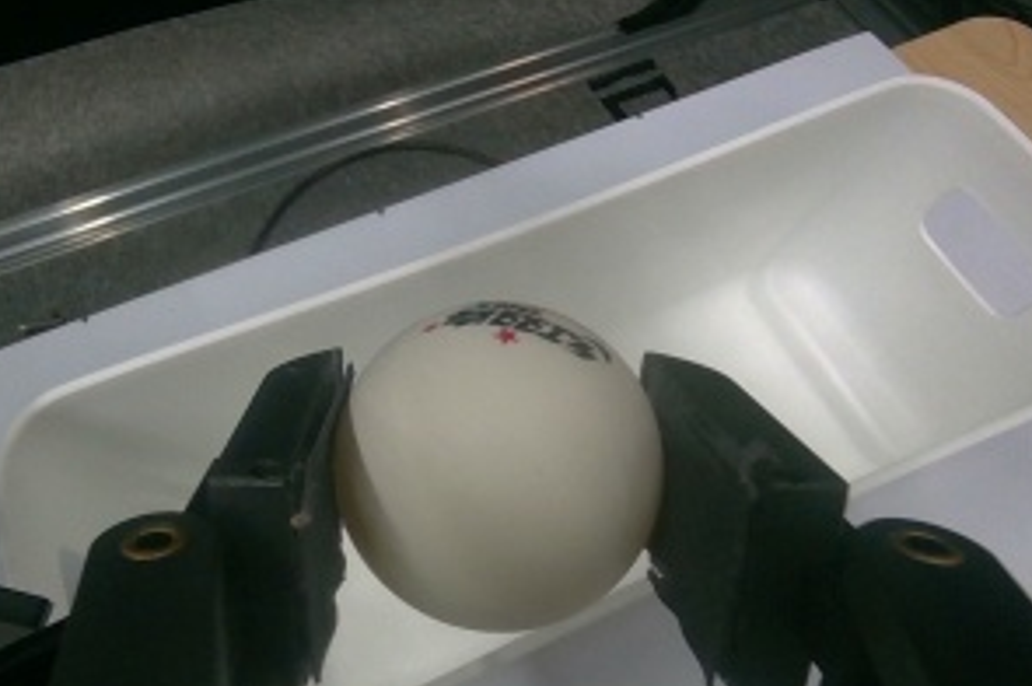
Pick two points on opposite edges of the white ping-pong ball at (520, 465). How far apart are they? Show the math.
Real span ≈ 3.7 cm
Endpoints: (337, 465), (659, 465)
Span in pixels = 659 − 337 = 322 px
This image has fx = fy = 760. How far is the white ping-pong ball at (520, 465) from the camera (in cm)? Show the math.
Depth = focal length × real span / span in pixels = 760 × 3.7 / 322 = 8.7 cm
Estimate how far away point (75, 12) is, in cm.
105.2
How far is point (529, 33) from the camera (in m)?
1.26
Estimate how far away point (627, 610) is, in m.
0.24
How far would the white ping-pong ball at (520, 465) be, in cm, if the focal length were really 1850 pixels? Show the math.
Depth = focal length × real span / span in pixels = 1850 × 3.7 / 322 = 21.3 cm
